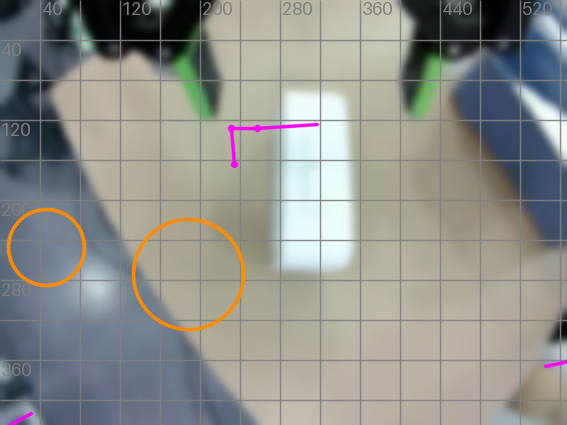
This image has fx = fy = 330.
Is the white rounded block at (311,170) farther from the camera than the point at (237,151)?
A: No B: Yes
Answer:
A
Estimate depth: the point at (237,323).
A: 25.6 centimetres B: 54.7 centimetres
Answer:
A
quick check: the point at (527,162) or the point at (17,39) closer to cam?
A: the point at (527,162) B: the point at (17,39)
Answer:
A
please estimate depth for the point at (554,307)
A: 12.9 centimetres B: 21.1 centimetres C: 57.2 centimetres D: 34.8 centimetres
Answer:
D
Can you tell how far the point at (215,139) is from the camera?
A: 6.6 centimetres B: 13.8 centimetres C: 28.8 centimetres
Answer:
C
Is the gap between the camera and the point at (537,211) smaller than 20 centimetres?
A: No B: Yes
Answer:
A
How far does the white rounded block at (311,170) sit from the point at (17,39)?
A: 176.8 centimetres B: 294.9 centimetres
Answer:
A
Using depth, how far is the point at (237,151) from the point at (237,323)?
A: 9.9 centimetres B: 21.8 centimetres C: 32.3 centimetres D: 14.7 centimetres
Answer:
D
